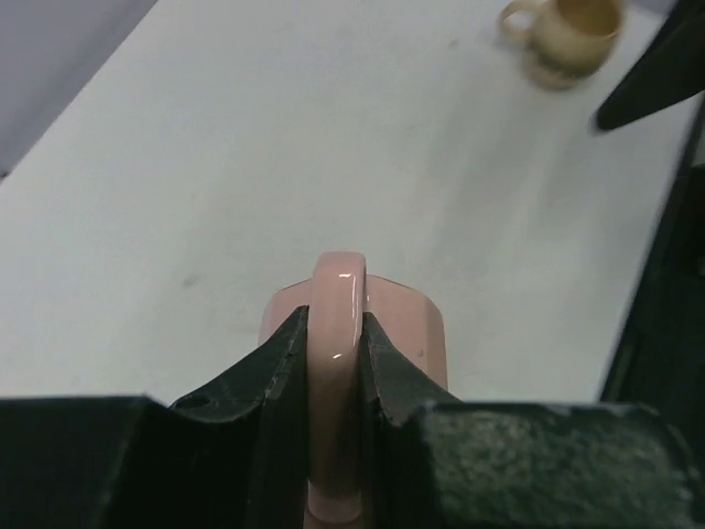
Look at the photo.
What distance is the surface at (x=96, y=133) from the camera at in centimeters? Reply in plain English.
Close to 51.3 cm.

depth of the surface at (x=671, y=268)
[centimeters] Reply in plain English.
Approximately 49.0 cm.

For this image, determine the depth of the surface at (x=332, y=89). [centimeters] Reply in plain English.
Close to 54.1 cm.

